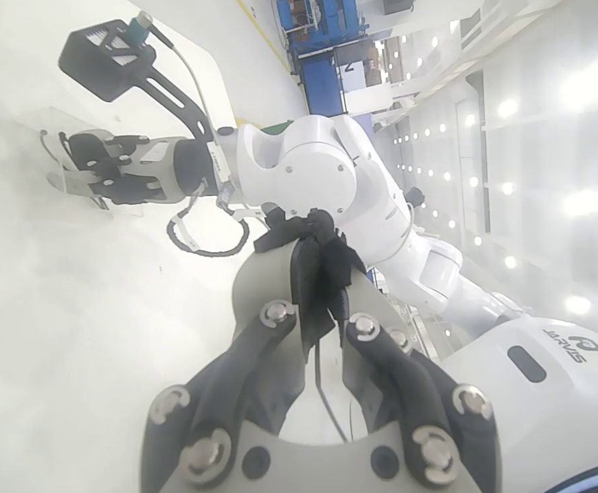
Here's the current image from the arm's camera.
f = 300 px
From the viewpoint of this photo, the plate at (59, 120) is 35.1 cm away.
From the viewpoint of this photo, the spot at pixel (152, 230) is 44.9 cm away.
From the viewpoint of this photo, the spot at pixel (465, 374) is 43.2 cm away.
